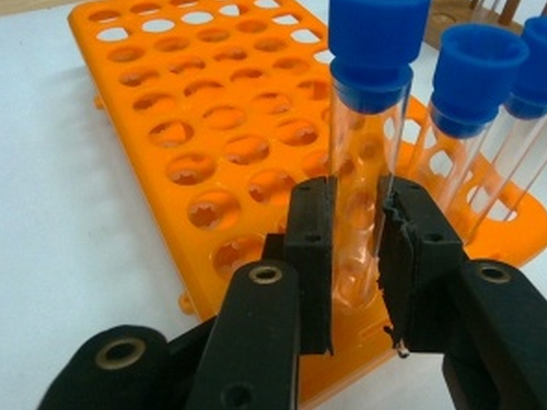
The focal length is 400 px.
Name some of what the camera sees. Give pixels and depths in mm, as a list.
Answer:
- orange rack [203, 97]: 186 mm
- blue cap [369, 78]: 57 mm

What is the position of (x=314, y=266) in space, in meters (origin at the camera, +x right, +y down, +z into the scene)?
(0.008, 0.012, 0.076)

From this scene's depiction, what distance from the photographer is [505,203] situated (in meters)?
0.14

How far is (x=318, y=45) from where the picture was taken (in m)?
0.21

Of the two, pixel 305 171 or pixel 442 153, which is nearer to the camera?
pixel 442 153

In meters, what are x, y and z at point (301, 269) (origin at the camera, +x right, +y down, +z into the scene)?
(0.005, 0.012, 0.077)

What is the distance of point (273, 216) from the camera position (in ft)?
0.46

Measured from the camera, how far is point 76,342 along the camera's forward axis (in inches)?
6.45

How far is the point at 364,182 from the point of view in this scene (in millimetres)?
74

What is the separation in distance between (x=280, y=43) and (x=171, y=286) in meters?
0.14

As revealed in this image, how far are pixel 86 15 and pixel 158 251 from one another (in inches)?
5.59

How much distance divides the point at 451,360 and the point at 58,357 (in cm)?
14.6

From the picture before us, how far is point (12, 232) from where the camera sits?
7.78 inches

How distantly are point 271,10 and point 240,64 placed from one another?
0.06 meters

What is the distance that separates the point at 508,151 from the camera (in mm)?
101

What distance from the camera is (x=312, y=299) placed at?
0.260 ft

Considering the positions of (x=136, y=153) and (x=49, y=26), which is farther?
(x=49, y=26)

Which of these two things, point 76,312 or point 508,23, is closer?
point 76,312
